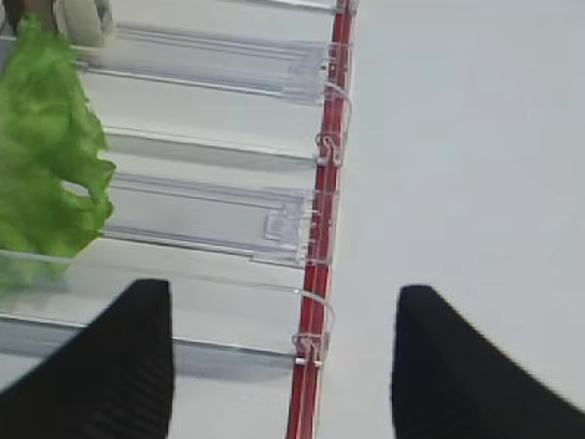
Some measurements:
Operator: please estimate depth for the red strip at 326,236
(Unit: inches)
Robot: 13.1
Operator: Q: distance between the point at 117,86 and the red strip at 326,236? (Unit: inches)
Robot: 5.6
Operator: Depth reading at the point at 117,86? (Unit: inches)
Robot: 14.9
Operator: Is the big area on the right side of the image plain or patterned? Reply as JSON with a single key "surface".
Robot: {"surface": "plain"}
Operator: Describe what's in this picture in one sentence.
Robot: A wrist camera view shows two dark, blurry gripper fingers at the bottom, in front of a pale surface with clear plastic rails joined to a red upright strip and a ruffled green, leaf-like item on the left.
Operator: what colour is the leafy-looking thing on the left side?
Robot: It's bright green.
